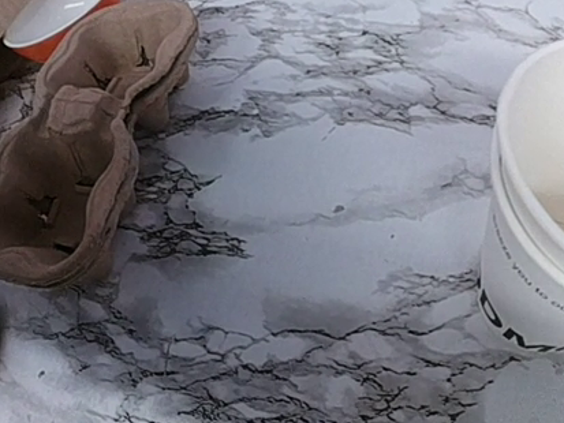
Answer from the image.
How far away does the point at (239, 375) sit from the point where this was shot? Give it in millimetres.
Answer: 224 mm, roughly.
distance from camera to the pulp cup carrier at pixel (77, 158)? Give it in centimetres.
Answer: Estimated at 27.0 cm.
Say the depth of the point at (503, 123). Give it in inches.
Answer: I'd say 4.6 in.
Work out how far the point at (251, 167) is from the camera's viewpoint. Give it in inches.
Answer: It's about 11.2 in away.
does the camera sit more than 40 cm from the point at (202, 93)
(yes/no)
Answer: No
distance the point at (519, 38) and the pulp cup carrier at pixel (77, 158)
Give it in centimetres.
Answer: That's roughly 31.3 cm.
